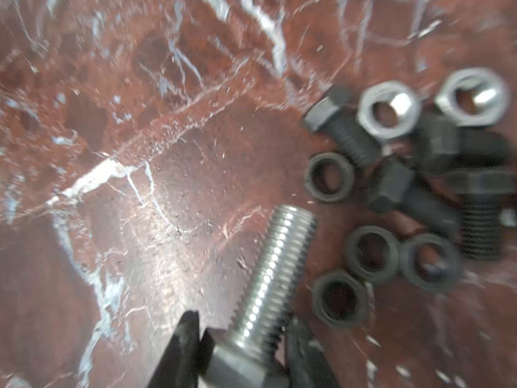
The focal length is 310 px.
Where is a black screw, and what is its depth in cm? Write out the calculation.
Position in the image: (328, 119)
Edge pixels: (318, 100), (377, 159)
Apparent size = √((377 − 318)² + (159 − 100)²) = 83 px
Real size ≈ 3.5 cm
Distance from the camera = focal length × real size ÷ apparent size = 310 × 3.5 ÷ 83 = 13.1 cm
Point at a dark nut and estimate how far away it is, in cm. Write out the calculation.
Position in the image: (340, 306)
Edge pixels: (312, 299), (367, 298)
Apparent size = √((367 − 312)² + (299 − 298)²) = 55 px
Real size ≈ 2.2 cm
Distance from the camera = focal length × real size ÷ apparent size = 310 × 2.2 ÷ 55 = 12.4 cm
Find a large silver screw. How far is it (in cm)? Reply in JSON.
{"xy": [242, 371], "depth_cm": 6.8}
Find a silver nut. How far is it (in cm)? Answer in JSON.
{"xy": [477, 81], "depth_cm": 13.2}
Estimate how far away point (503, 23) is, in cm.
14.4
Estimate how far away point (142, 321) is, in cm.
15.3
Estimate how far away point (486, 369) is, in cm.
12.1
